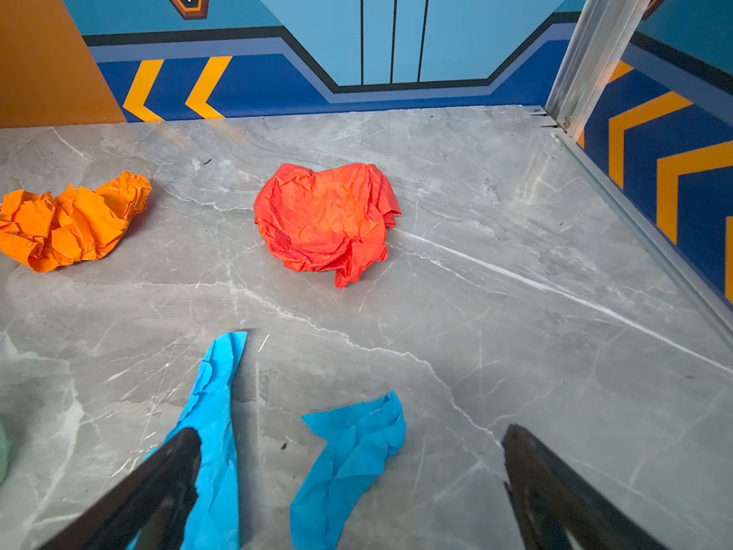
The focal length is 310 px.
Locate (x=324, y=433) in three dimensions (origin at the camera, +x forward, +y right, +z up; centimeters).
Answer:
(15.8, -2.2, -7.5)

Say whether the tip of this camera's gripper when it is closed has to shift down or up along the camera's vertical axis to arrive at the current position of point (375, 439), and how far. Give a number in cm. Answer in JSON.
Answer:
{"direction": "down", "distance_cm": 2.2}

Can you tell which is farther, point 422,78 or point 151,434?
point 422,78

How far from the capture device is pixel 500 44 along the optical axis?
376 mm

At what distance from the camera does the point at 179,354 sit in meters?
0.185

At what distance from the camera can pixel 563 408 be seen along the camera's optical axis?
171 millimetres

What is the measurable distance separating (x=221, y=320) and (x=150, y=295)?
60 millimetres

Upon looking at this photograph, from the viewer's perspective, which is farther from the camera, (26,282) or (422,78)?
(422,78)

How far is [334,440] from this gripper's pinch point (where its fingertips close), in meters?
0.053

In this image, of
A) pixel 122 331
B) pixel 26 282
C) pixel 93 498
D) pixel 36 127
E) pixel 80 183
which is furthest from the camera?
pixel 36 127

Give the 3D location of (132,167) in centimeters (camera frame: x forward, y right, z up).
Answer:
(30.6, -24.4, 10.5)

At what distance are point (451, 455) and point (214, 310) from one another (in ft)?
0.534

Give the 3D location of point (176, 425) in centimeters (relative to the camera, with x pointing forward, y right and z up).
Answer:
(16.0, -10.0, -7.4)

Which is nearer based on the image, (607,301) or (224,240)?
(607,301)

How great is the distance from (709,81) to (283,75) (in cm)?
41.7

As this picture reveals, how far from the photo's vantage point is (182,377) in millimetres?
177

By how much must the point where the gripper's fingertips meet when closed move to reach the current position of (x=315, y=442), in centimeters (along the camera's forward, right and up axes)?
(6.2, -2.0, -3.2)

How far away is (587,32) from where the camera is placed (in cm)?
35.8

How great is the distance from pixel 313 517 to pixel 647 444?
0.540ft

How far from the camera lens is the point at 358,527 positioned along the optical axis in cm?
13.9

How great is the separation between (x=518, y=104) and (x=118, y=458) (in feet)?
1.738

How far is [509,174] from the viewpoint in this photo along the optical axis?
299 mm

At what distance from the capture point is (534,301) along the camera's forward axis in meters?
0.212

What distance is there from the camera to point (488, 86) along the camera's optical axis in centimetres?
40.9

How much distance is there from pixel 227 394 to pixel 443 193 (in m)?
0.225

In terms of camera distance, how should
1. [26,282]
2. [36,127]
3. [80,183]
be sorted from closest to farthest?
1. [26,282]
2. [80,183]
3. [36,127]

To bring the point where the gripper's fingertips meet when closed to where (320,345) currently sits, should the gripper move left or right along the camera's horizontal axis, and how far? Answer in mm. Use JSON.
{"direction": "left", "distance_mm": 23}
